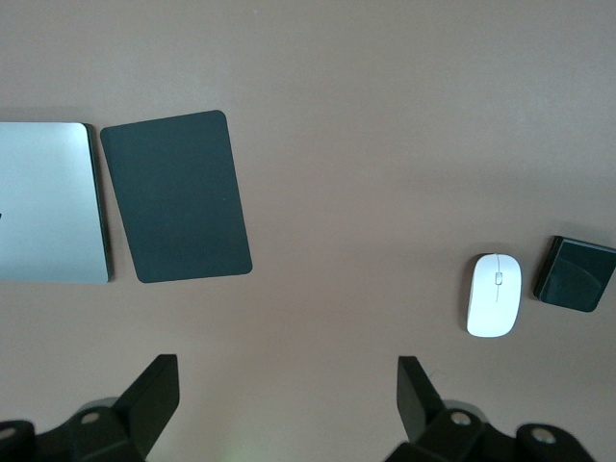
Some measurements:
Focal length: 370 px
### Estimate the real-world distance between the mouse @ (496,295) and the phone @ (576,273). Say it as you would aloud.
Ten centimetres.

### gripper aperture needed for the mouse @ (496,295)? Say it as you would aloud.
Six centimetres.

